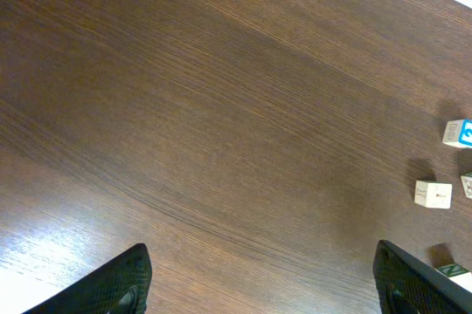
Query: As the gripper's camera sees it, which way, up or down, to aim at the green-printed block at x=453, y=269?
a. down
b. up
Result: a.
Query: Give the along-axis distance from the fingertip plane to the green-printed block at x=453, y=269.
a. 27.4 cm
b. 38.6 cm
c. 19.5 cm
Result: c.
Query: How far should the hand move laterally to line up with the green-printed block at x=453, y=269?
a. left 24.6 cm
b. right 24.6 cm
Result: b.
